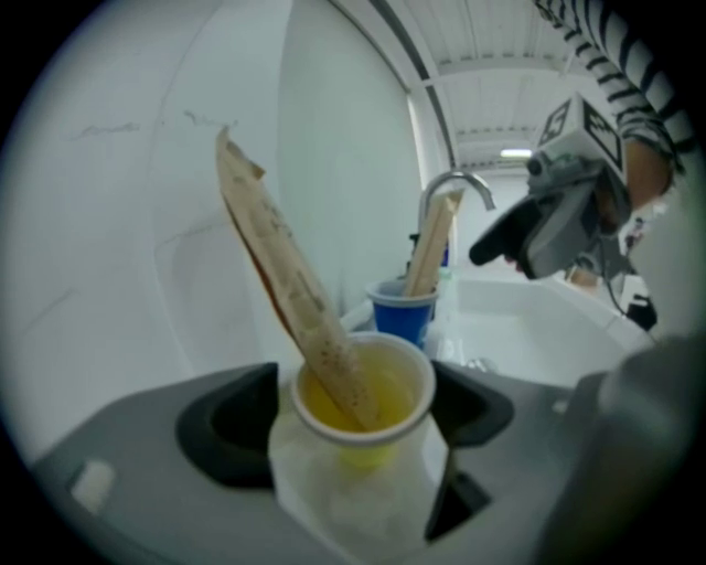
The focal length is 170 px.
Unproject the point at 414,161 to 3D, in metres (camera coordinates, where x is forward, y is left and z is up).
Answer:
(1.092, -0.470, 0.935)

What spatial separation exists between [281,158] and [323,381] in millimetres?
346

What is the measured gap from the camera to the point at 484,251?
0.478 feet

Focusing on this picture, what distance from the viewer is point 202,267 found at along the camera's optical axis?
0.17 meters

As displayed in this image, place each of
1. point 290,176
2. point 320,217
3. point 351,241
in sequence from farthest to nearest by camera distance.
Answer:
point 351,241 > point 320,217 > point 290,176

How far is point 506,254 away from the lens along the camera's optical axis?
0.447 ft

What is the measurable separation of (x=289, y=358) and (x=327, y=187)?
1.194 feet

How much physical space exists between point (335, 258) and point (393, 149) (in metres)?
0.77

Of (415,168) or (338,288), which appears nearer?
(338,288)

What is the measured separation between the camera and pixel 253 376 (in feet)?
0.23

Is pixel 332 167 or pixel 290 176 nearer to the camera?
pixel 290 176

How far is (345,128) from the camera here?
0.40m

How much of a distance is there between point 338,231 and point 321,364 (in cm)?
36.2

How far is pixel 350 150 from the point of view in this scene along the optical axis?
0.42m

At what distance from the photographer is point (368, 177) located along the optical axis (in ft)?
1.72

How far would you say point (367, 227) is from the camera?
52.8 centimetres

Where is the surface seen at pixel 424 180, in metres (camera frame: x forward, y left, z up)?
(1.314, -0.639, 0.922)

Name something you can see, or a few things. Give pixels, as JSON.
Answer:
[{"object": "tall paper-wrapped toiletry stick", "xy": [289, 288]}, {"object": "yellow cup", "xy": [399, 397]}]
